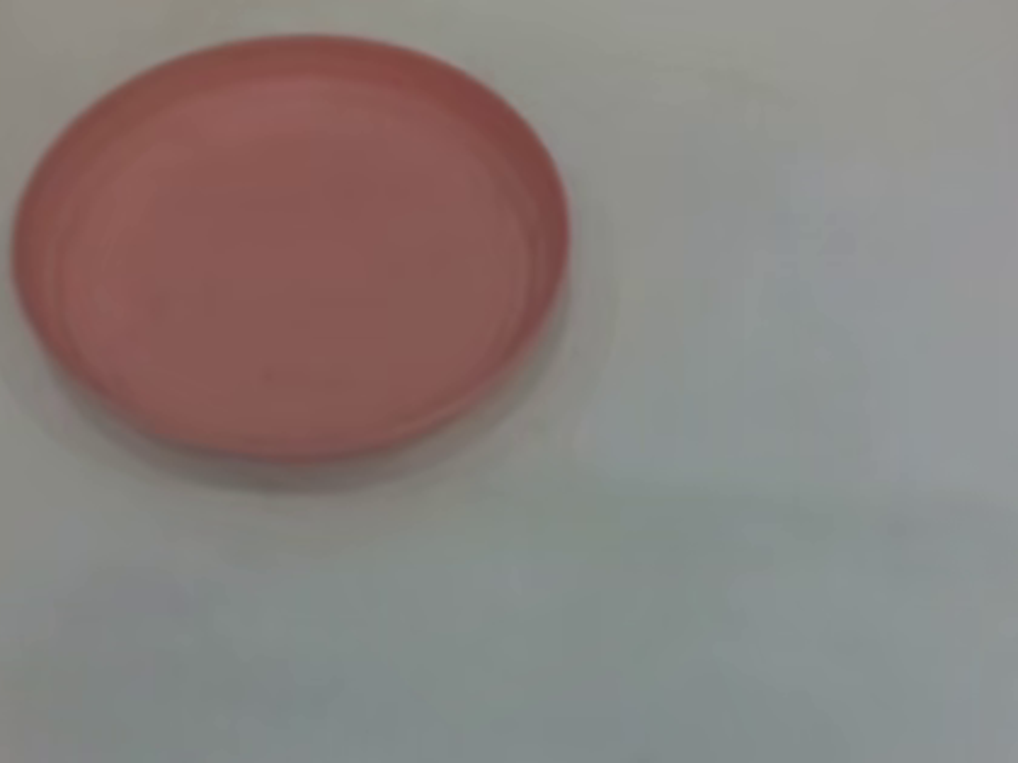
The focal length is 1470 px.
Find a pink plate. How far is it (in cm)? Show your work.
Position in the image: (294, 243)
Edges: (13, 249), (568, 249)
Apparent size = 568 − 13 = 555 px
Real size ≈ 20.4 cm
Distance = focal length × real size ÷ apparent size = 1470 × 20.4 ÷ 555 = 54.0 cm
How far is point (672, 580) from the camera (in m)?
0.486
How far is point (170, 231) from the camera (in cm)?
56.2
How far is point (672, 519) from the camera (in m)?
0.499
